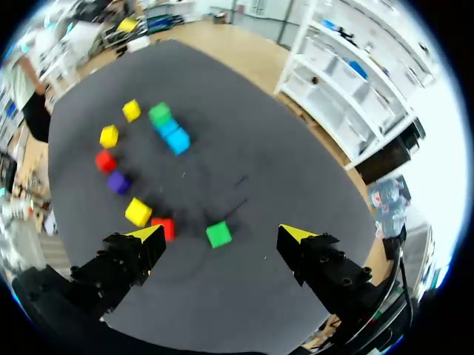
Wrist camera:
| the lone green cube at column 218, row 234 width (real) | 1.3 in |
